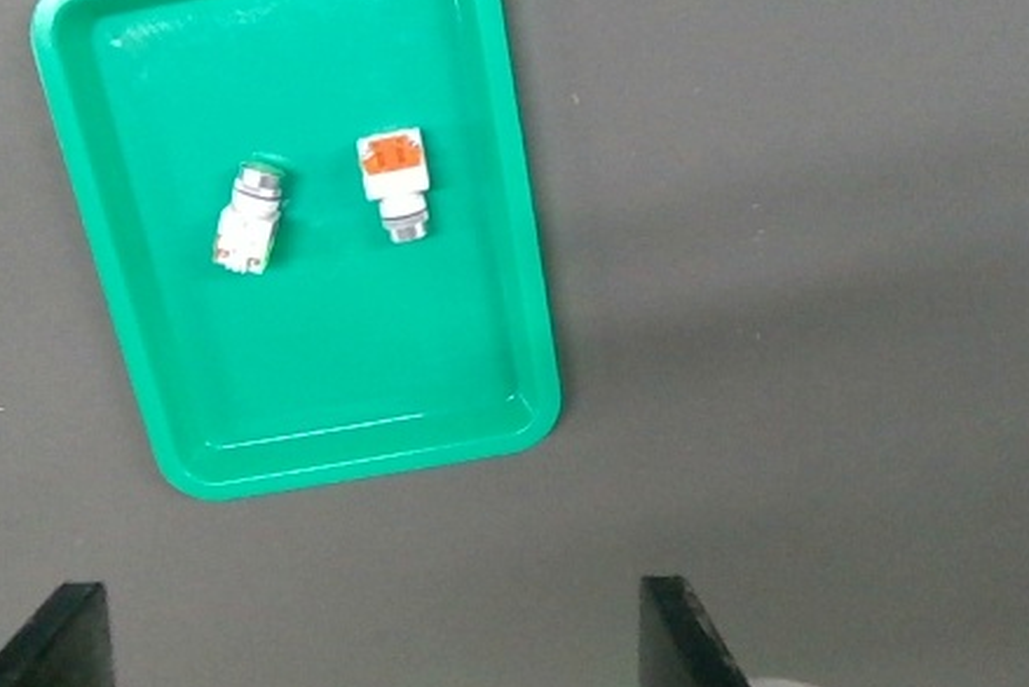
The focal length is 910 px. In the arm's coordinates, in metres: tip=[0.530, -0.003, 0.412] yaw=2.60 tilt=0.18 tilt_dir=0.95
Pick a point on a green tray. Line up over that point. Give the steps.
Green tray: at (369, 357)
Spot straight below the gripper: (428, 222)
Error right in the picture ≈ -0.041 m
Error up in the picture ≈ -0.092 m
Picture right, in the arm's axes = (cos(yaw), sin(yaw)) = (cos(2.60), sin(2.60)) = (-0.857, 0.516)
Picture up, in the arm's axes = (-sin(yaw), cos(yaw)) = (-0.516, -0.857)
Move = error right × picture right + error up × picture up = -0.041 × (-0.857, 0.516) + (-0.092) × (-0.516, -0.857) = (0.083, 0.058) m
New position = tip + move = (0.530, -0.003) + (0.083, 0.058) = (0.613, 0.055) m
Distance to move = √(0.083² + 0.058²) = 0.101 m
Lined up to begin with (within 0.02 m)? 0.101 ≥ 0.02, so no
